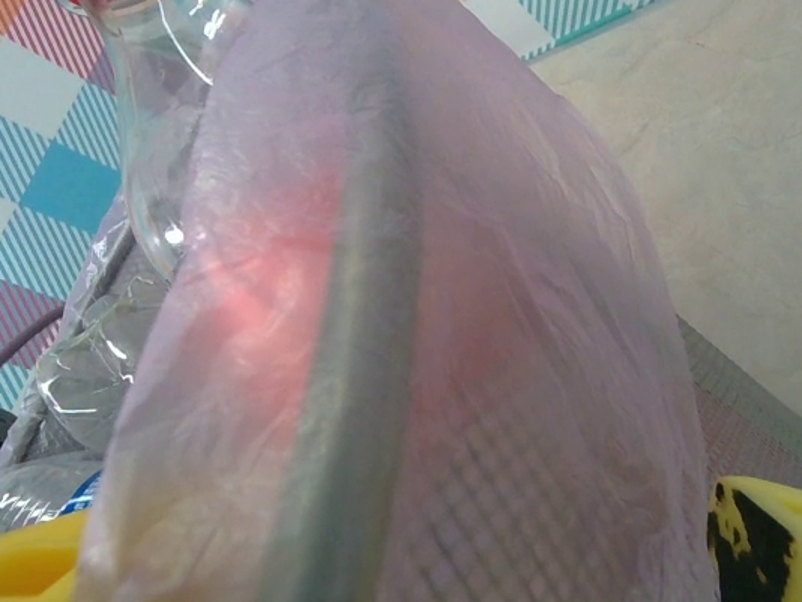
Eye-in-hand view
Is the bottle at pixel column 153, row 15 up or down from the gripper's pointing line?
up
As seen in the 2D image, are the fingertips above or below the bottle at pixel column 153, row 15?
below
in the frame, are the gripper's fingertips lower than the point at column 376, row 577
no
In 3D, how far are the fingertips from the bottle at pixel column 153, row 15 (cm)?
12.4
